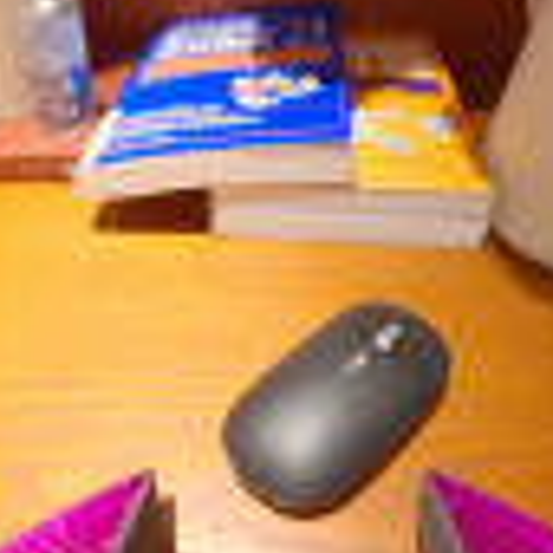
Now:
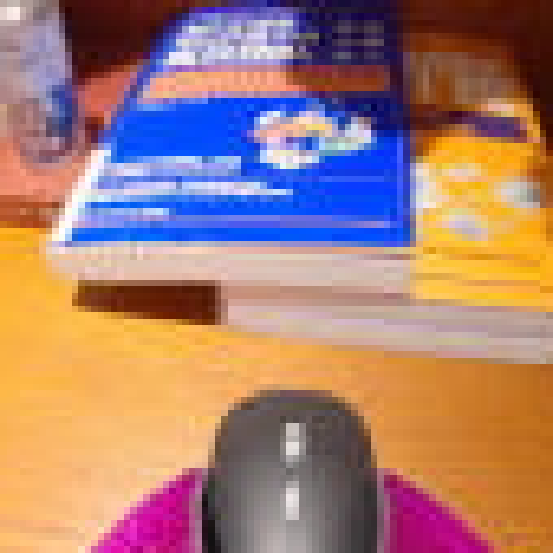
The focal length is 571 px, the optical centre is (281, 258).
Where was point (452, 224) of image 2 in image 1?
[384, 145]
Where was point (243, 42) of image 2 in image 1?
[218, 37]
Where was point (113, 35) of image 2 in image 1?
[110, 44]
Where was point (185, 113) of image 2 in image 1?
[177, 82]
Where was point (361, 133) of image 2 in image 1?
[310, 84]
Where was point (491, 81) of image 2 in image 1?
[413, 57]
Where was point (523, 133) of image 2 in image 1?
[439, 88]
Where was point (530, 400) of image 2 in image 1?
[461, 272]
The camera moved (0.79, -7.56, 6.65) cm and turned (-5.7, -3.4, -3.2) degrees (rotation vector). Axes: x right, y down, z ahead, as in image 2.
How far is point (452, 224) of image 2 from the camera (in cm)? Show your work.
Same point in image 1: (384, 145)
Lens distortion: too large to triangulate
Estimated depth ≈ 23.2 cm
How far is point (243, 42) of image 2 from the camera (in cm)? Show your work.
Same point in image 1: (218, 37)
Lens distortion: too large to triangulate
Estimated depth ≈ 30.6 cm
